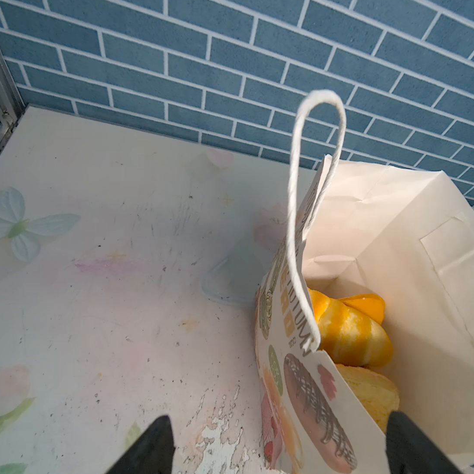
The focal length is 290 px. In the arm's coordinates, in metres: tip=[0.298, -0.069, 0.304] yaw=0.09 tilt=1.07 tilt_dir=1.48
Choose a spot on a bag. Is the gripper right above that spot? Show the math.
Bag: at (386, 232)
Spot straight below the gripper: (192, 451)
Gap right in the picture ≈ 0.147 m
Gap up in the picture ≈ 0.170 m
Picture right, in the arm's axes = (cos(yaw), sin(yaw)) = (cos(0.09), sin(0.09)) = (0.996, 0.090)
Picture up, in the arm's axes = (-sin(yaw), cos(yaw)) = (-0.090, 0.996)
Move = gap right × picture right + gap up × picture up = 0.147 × (0.996, 0.090) + 0.170 × (-0.090, 0.996) = (0.131, 0.183) m
Goal = tip + move = (0.298, -0.069) + (0.131, 0.183) = (0.429, 0.114) m
Distance to move = √(0.131² + 0.183²) = 0.225 m
Lined up (within 0.02 m)? 0.225 ≥ 0.02, so no
